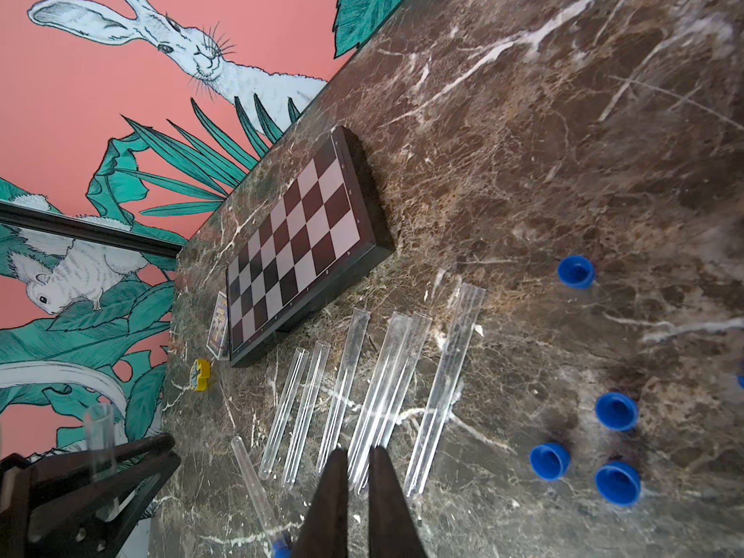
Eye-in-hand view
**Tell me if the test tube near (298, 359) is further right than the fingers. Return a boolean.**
false

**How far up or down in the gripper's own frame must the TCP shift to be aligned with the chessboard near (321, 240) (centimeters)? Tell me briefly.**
Go 2.4 cm down.

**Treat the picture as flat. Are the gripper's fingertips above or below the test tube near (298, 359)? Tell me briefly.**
The gripper's fingertips appear below the test tube near (298, 359) in the picture.

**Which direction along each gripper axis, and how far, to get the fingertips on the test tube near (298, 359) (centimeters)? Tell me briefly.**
Shift 6.4 cm left, 14.9 cm down and 22.2 cm forward.

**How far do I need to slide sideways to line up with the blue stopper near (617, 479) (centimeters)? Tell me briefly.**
For the blue stopper near (617, 479): 12.4 cm right.

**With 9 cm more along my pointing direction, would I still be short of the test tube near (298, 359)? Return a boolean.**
true

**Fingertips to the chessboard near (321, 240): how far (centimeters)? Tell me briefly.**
Distance is 24.7 cm.

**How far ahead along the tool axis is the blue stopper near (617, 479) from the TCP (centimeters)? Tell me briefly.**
Something like 3.5 cm.

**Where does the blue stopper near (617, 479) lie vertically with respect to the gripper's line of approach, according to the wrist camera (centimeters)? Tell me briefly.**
5.8 cm down in the wrist view.

